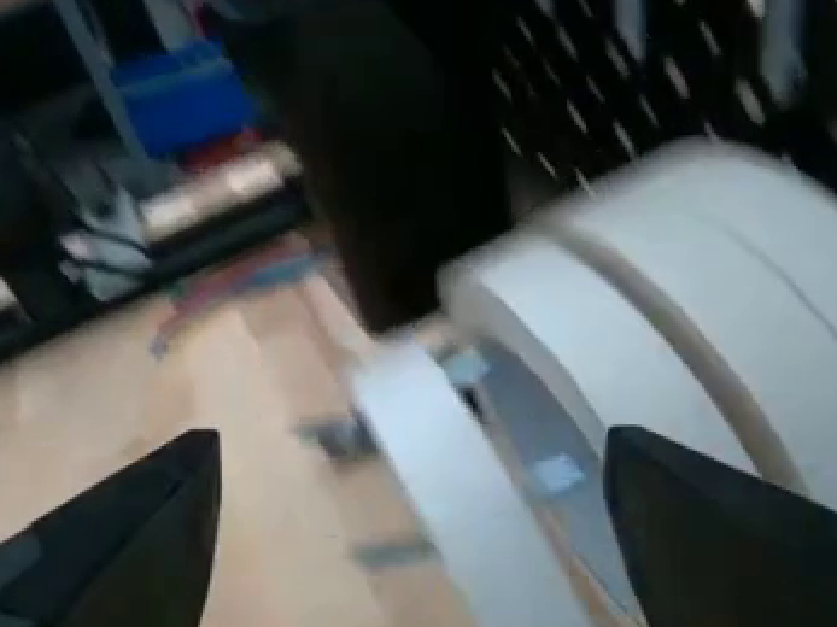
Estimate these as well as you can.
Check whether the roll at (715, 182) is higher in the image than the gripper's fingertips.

yes

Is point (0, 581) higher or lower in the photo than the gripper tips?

lower

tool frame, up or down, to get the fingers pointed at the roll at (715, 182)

up

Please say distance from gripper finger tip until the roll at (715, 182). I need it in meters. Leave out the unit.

0.100

